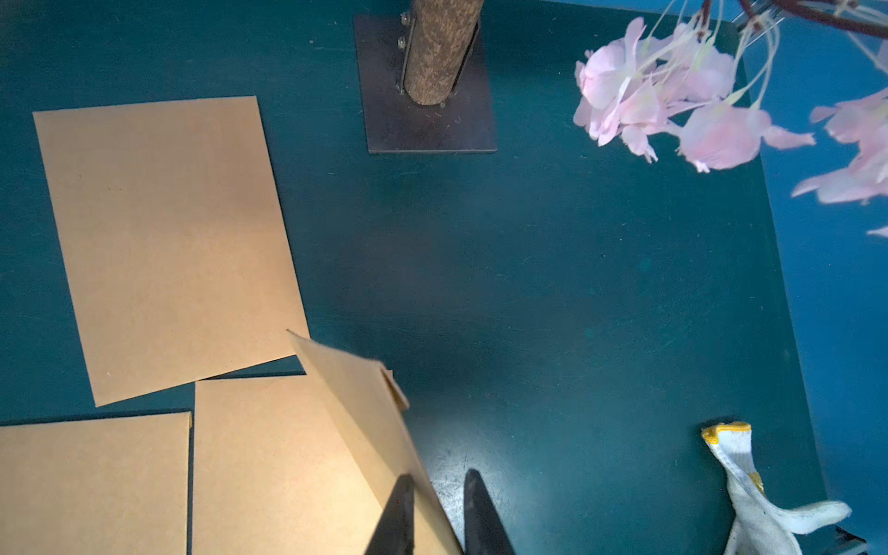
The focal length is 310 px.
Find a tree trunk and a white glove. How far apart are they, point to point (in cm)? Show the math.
Tree trunk: at (440, 47), depth ≈ 26.1 cm
White glove: at (750, 490), depth ≈ 34.8 cm
Difference across the image ≈ 53.1 cm
Depth difference = 34.8 - 26.1 = 8.7 cm
Total distance = √(difference across the image² + depth difference²) = √(53.1² + 8.7²) = 53.8 cm
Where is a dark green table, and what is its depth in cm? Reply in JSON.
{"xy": [576, 287], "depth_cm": 36.0}
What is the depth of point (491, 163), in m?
0.35
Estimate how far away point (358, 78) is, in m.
0.32
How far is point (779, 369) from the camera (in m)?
0.42
